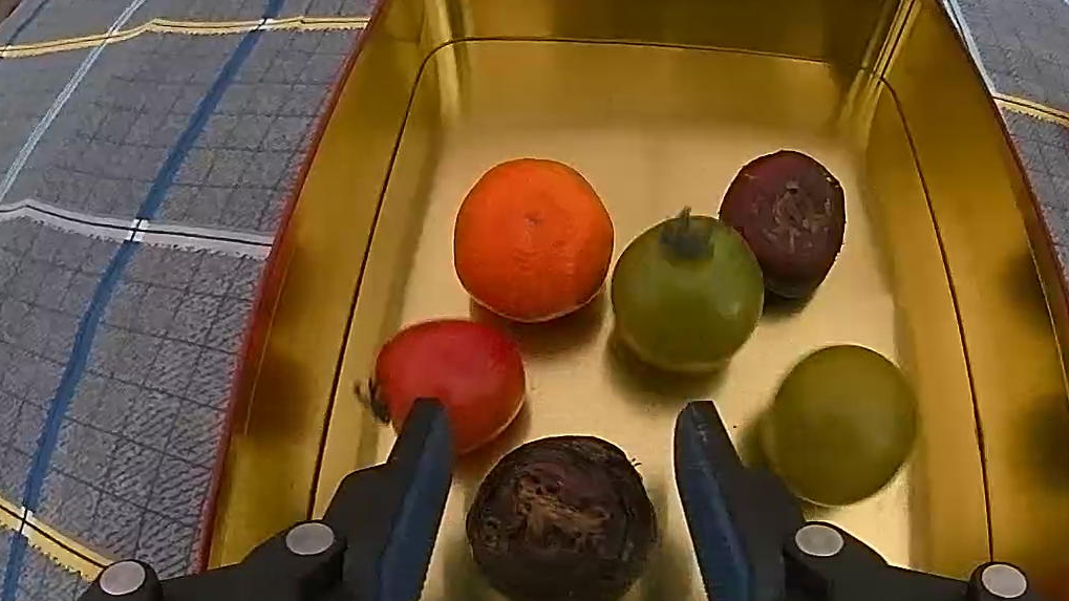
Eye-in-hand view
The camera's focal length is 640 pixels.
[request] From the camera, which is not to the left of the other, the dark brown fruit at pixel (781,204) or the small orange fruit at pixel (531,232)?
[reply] The dark brown fruit
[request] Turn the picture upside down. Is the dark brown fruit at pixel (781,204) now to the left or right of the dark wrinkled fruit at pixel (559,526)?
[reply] Left
